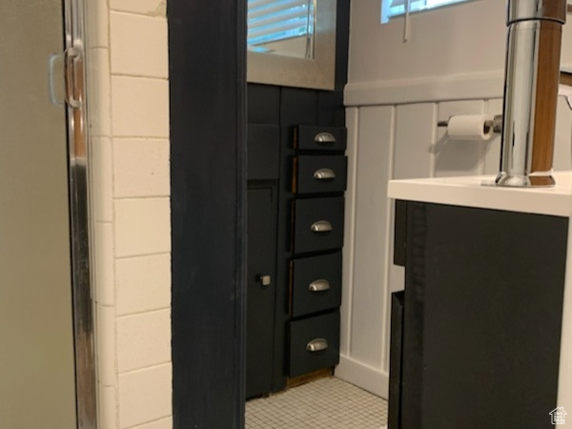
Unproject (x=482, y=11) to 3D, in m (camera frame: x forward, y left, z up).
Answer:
(1.59, -0.56, 0.58)

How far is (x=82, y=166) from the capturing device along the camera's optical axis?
2.93ft

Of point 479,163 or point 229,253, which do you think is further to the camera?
point 479,163

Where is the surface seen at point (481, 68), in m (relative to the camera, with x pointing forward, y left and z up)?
(1.62, -0.57, 0.42)

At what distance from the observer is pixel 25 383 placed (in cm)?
94

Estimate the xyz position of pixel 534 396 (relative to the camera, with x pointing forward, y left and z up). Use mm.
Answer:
(577, -256, -187)

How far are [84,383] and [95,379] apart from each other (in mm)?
21

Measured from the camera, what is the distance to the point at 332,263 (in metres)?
2.04

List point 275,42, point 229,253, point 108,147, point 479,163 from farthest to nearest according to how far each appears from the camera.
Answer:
point 275,42 → point 479,163 → point 229,253 → point 108,147

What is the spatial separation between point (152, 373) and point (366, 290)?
117 cm

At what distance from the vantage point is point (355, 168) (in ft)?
6.61

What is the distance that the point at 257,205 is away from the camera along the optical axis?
1.83 meters

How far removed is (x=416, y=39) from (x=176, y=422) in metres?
1.37

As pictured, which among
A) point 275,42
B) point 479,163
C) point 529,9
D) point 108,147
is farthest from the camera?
point 275,42

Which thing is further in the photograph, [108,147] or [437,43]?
[437,43]

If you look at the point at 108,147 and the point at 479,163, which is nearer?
the point at 108,147

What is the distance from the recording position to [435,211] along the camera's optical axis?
66 centimetres

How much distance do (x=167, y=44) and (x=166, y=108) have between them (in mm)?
103

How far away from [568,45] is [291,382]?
140cm

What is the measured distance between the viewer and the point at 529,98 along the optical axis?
25.1 inches

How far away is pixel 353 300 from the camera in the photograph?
2055 millimetres

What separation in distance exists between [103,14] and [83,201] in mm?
291

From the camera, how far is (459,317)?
0.65 metres
